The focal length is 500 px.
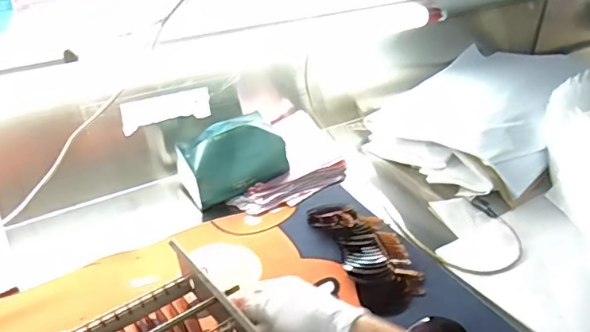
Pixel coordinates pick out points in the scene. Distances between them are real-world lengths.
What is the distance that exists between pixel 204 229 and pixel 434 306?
0.301 m

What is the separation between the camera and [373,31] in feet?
2.969

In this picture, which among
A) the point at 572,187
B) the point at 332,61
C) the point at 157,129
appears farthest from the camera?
the point at 332,61

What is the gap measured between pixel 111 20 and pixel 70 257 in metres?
0.302

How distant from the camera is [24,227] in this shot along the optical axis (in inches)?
26.28

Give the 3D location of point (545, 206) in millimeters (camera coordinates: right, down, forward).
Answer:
(353, 56, 709)

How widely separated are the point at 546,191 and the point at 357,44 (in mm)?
407

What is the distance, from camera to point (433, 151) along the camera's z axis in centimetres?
77.3

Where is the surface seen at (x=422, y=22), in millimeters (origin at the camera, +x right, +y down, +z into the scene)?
(218, -246, 863)

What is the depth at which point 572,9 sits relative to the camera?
1.352 metres

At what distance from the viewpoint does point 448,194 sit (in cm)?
77.2

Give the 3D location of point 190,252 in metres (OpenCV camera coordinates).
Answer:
(-0.130, 0.109, 0.628)

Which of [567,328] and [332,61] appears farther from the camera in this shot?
[332,61]

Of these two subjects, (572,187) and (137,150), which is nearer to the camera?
(572,187)

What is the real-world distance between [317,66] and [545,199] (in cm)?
44.1

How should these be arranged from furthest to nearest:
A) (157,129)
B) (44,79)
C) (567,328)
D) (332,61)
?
(332,61)
(157,129)
(44,79)
(567,328)

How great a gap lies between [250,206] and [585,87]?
1.850ft

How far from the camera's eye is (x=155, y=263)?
0.614 m

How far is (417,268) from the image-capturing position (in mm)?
613

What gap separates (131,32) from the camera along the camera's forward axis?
2.015 feet

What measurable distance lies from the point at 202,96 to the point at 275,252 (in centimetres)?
25.7

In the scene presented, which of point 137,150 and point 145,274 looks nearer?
point 145,274

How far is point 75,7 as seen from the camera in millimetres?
580
